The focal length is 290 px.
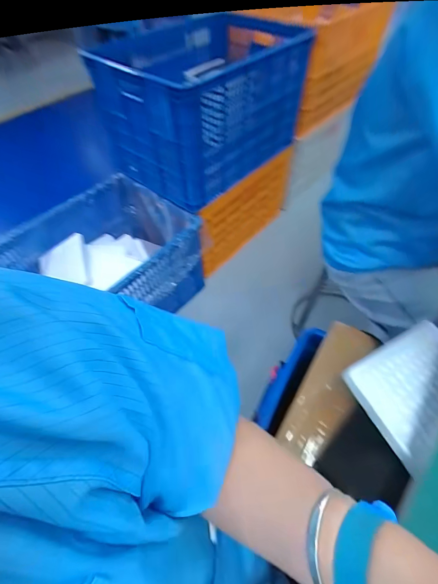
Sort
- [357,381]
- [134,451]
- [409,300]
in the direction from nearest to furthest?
[134,451] → [357,381] → [409,300]

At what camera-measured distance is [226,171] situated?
1.032m

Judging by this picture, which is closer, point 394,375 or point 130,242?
point 394,375

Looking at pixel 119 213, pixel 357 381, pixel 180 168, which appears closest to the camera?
pixel 357 381

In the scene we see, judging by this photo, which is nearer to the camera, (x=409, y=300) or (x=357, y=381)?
(x=357, y=381)

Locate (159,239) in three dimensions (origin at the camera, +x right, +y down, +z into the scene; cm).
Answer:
(-24.3, -21.7, 119.2)

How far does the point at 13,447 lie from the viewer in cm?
10.8

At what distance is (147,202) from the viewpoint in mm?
1135

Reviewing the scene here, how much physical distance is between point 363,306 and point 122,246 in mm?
884

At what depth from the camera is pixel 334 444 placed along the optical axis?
1.405 ft

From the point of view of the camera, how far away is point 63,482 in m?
0.115

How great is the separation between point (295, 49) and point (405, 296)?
0.983 metres

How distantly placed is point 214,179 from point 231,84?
323mm

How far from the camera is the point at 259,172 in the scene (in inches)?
47.11

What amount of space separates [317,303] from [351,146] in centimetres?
81.2

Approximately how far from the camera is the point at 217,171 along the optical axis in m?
1.000

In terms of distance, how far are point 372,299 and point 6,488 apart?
2.355 feet

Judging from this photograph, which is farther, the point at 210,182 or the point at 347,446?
the point at 210,182

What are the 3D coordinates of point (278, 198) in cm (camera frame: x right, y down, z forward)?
(28.3, -44.4, 138.1)

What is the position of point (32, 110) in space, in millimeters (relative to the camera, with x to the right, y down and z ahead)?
(-1268, -1239, 1975)

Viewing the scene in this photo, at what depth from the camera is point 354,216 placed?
0.629 metres

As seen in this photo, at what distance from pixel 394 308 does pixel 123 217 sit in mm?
1049

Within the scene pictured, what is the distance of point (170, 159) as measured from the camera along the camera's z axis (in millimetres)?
938
